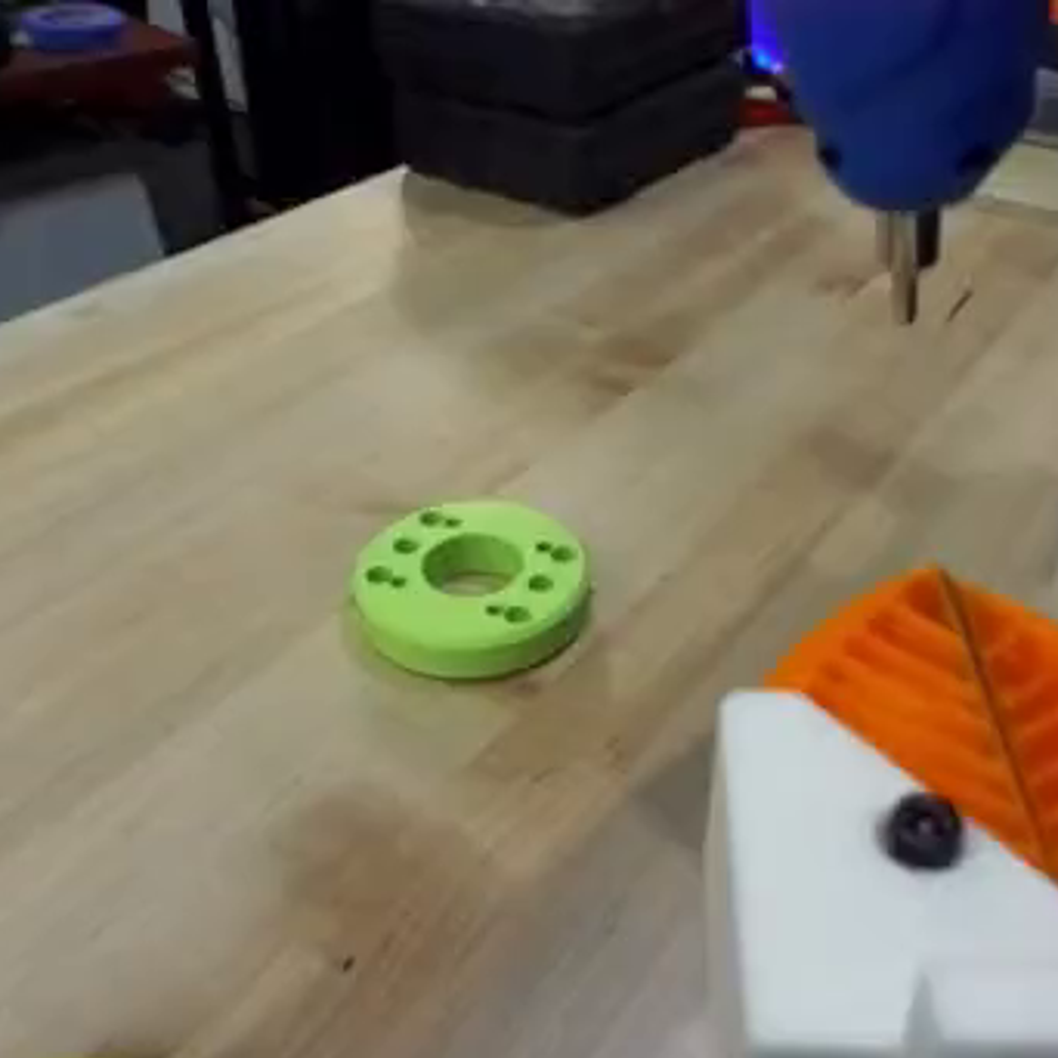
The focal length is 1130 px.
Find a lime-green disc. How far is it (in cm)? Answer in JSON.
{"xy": [468, 589], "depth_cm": 44.7}
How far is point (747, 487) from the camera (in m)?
0.518
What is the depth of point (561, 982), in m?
0.316
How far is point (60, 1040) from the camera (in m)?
0.297
